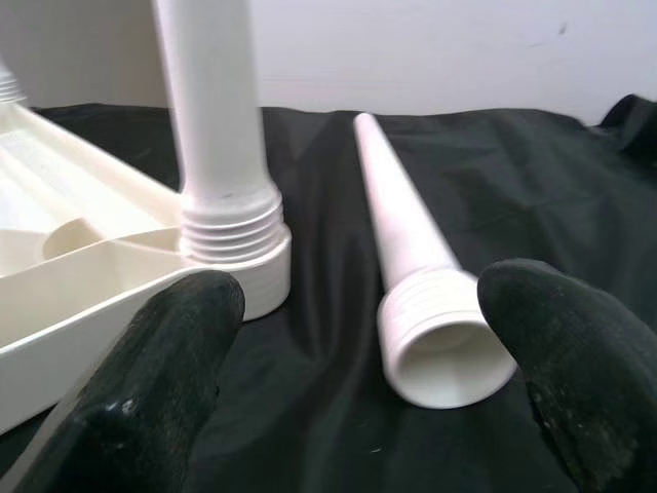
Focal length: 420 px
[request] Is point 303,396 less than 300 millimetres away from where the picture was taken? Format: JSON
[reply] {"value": true}
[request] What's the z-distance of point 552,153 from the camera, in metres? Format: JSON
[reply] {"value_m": 0.373}
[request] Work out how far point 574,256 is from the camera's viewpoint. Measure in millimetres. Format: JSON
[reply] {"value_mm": 253}
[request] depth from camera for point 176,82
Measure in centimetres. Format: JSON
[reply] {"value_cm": 15.2}
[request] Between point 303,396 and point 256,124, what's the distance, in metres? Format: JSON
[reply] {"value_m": 0.112}
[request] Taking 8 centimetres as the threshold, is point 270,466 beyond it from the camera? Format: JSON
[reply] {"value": true}
